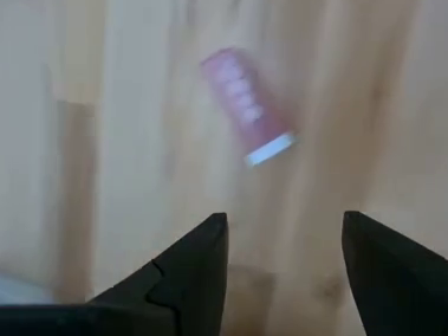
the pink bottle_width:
29 mm
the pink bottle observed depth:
224 mm
